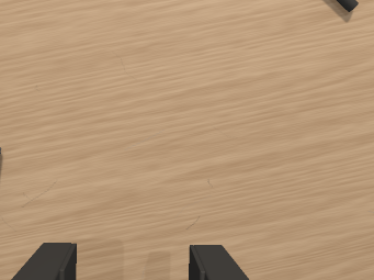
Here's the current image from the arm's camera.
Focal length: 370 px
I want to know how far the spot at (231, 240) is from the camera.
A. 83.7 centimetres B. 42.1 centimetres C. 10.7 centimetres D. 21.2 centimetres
D
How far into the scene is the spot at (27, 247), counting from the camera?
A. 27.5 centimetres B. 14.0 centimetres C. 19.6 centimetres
C
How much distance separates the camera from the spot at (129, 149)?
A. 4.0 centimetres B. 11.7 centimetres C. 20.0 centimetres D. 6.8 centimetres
C
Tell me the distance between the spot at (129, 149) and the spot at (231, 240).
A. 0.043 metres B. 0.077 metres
B
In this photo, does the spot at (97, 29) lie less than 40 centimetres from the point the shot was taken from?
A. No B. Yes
B
